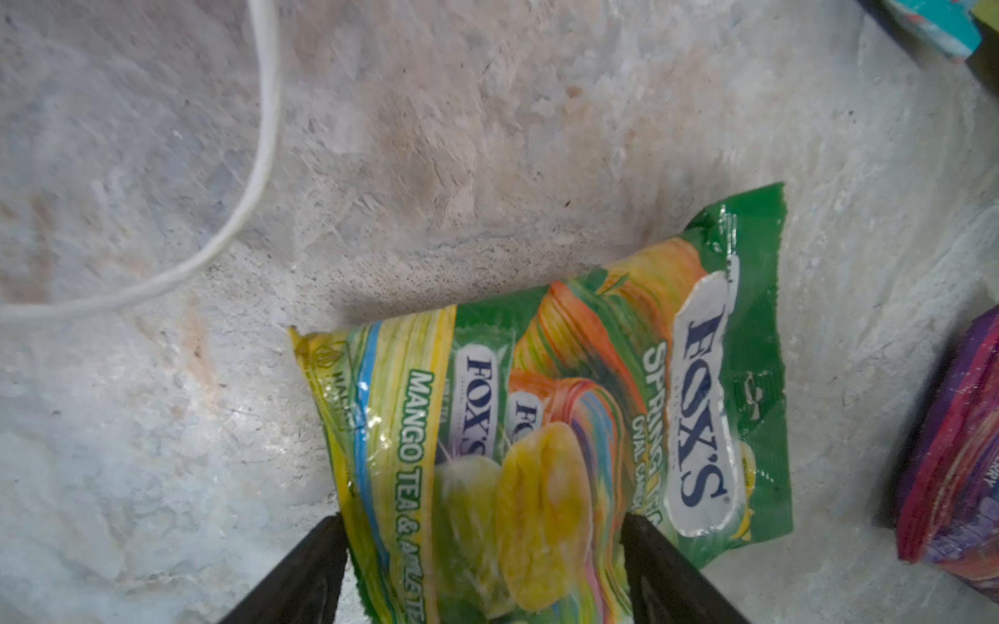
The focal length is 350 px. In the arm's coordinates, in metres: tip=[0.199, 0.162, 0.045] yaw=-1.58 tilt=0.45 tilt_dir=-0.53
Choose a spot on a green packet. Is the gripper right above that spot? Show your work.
Green packet: pixel (542, 410)
Going straight down, the gripper lands at: (486, 529)
Gap right in the picture ≈ 0.014 m
Gap up in the picture ≈ 0.032 m
Picture right, in the arm's axes = (cos(yaw), sin(yaw)) = (cos(-1.58), sin(-1.58)) = (-0.009, -1.000)
Picture up, in the arm's axes = (-sin(yaw), cos(yaw)) = (1.000, -0.009)
Move = gap right × picture right + gap up × picture up = 0.014 × (-0.009, -1.000) + 0.032 × (1.000, -0.009) = (0.032, -0.014) m
Goal = tip + move = (0.199, 0.162) + (0.032, -0.014) = (0.231, 0.148) m
Length of the move = √(0.032² + (-0.014)²) = 0.035 m
Lined up (within 0.02 m)? 0.035 ≥ 0.02, so no
